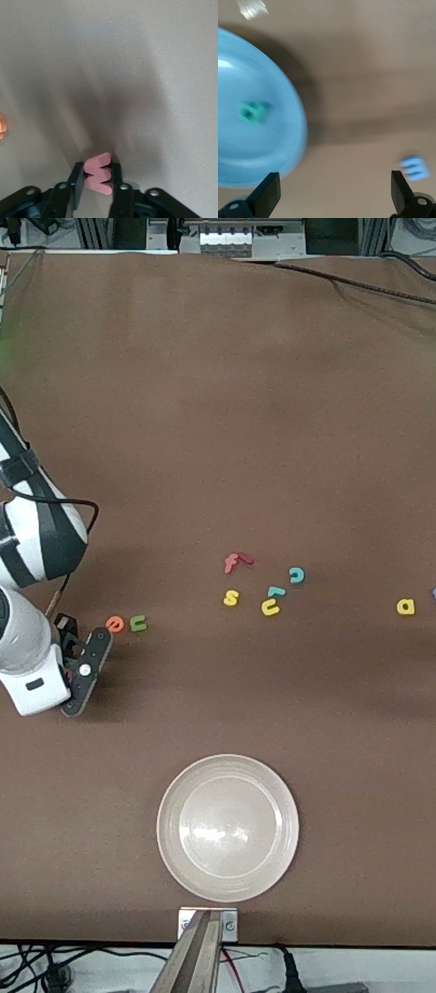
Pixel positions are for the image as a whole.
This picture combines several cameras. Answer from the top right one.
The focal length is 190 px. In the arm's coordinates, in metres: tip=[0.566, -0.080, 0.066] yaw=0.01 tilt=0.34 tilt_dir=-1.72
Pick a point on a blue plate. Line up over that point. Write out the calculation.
Blue plate: pixel (221, 145)
Where the gripper would land: (342, 129)
Error right in the picture ≈ -0.160 m
Error up in the picture ≈ -0.022 m
Picture right, in the arm's axes = (cos(yaw), sin(yaw)) = (cos(0.01), sin(0.01)) = (1.000, 0.010)
Picture up, in the arm's axes = (-sin(yaw), cos(yaw)) = (-0.010, 1.000)
Move = error right · picture right + error up · picture up = -0.160 · (1.000, 0.010) + (-0.022) · (-0.010, 1.000) = (-0.160, -0.024) m
New position = tip + move = (0.566, -0.080) + (-0.160, -0.024) = (0.406, -0.104) m
Distance to move = √((-0.160)² + (-0.024)²) = 0.162 m
Lined up before moving (within 0.02 m)? 0.162 ≥ 0.02, so no
